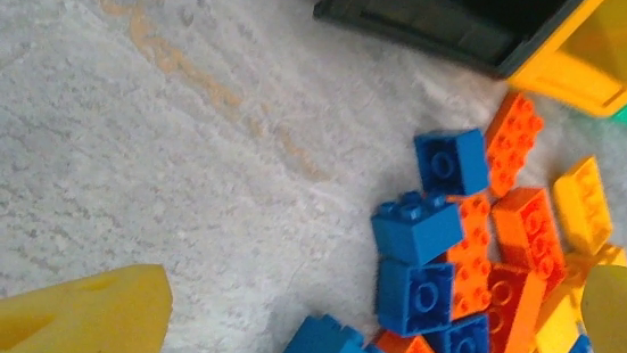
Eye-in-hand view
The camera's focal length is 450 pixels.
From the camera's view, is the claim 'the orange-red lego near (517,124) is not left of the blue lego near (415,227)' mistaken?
no
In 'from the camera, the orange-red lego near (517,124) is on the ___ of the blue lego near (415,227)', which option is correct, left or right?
right
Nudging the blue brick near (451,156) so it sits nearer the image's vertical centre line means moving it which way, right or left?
left
